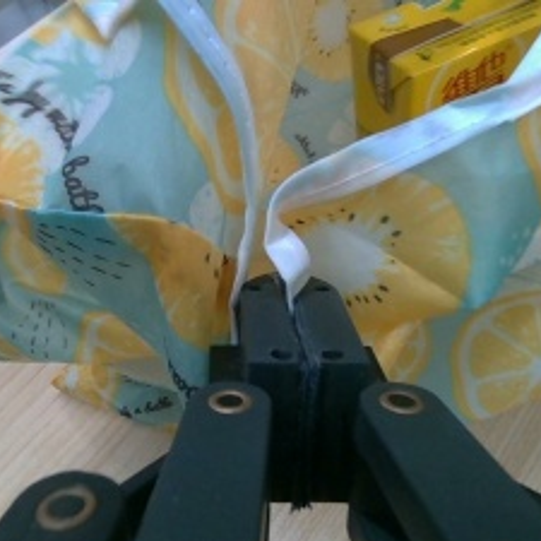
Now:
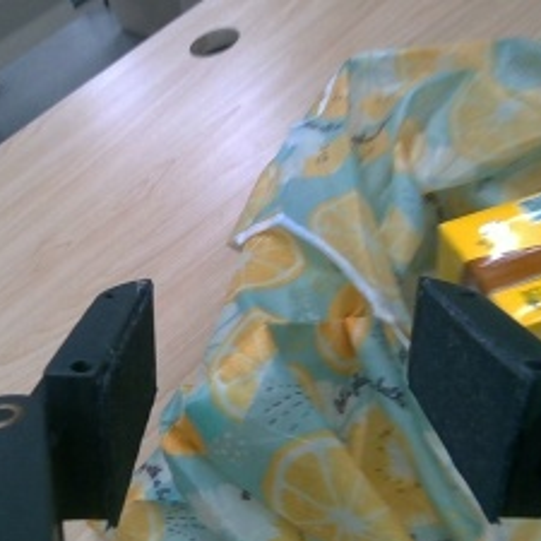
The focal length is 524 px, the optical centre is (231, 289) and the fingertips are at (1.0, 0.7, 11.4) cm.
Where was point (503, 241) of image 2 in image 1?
[401, 25]
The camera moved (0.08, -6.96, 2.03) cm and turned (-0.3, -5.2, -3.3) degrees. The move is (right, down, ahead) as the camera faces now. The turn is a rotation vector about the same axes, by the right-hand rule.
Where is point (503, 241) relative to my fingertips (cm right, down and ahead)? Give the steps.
In image 1: (401, 25)
Lens distortion: small
With the camera's turn undone = (401, 25) rotated by (0.3, 5.2, 3.3) degrees = (472, 24)
Disparity in y = 24 - 241 = -217 px
Pixels from centre = 24 - 289 = -265 px
Depth = (focal length * move down - pixels from centre * move ahead) / disparity = (524 * (-6.96) - (-265) * 2.03) / (-217) = (-3647.04 - (-537.95)) / (-217) = -3109.09 / (-217) = 14.3 cm
Right of the camera = (x - centre x) * depth / focal length = (503 - 231) * 14.3 / 524 = 7.4 cm
Down from the camera = (y - centre y) * depth / focal length = (241 - 289) * 14.3 / 524 = -1.3 cm
Offset = (right, down, depth) - fingertips = (7.4, -1.3, 14.3) - (1.0, 0.7, 11.4) = (6.4, -2.0, 2.9) cm
Would the fingertips close on that exact spot? no
